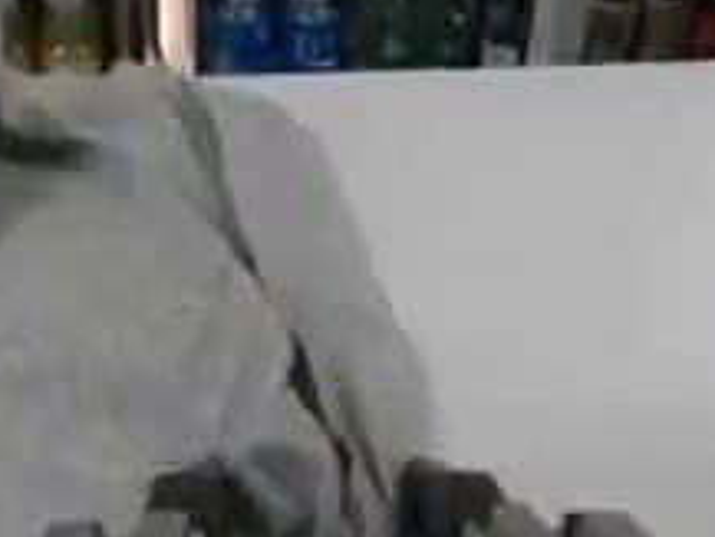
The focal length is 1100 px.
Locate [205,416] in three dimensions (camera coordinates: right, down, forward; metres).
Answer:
(-0.035, 0.034, 0.246)

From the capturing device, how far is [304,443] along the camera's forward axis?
239 millimetres

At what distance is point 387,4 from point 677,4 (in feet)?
1.173

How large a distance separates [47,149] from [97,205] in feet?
0.113

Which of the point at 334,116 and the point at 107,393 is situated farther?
the point at 334,116

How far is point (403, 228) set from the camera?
0.324 metres

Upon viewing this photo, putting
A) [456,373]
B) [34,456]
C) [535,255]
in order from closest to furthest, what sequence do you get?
[34,456] < [456,373] < [535,255]

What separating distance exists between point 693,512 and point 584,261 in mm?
98

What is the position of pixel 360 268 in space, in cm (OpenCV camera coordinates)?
(0.0, 0.0, 30.2)

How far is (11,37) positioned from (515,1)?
1.819 ft

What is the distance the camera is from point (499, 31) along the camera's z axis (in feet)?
4.099

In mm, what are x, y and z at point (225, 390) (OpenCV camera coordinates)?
(-31, 28, 252)

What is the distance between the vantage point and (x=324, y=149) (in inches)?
14.11

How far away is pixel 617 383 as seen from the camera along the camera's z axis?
274mm

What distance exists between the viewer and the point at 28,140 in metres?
0.336

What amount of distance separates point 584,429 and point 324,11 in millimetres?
974

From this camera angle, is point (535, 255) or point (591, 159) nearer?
point (535, 255)

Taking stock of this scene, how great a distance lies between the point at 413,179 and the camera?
0.350 m

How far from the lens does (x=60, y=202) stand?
1.031 feet

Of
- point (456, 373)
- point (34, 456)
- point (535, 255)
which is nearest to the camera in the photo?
point (34, 456)

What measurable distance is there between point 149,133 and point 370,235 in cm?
8.5

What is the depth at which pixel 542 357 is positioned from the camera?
0.280 m
